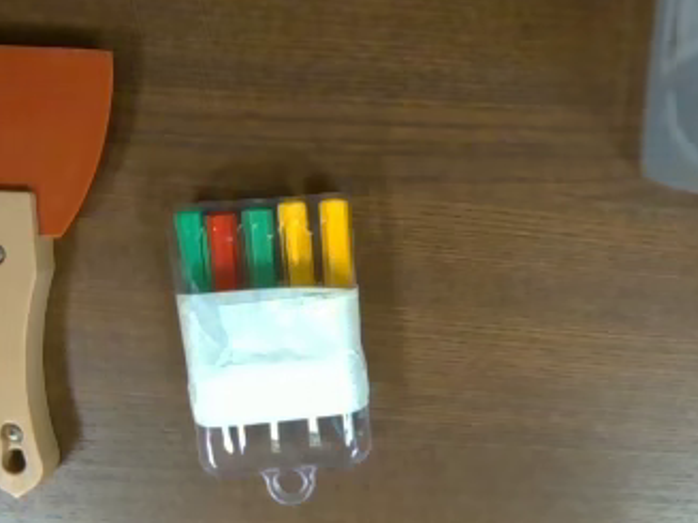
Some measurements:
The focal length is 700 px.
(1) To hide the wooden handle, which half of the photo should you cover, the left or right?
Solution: left
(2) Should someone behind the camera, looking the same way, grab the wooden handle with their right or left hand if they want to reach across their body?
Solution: right
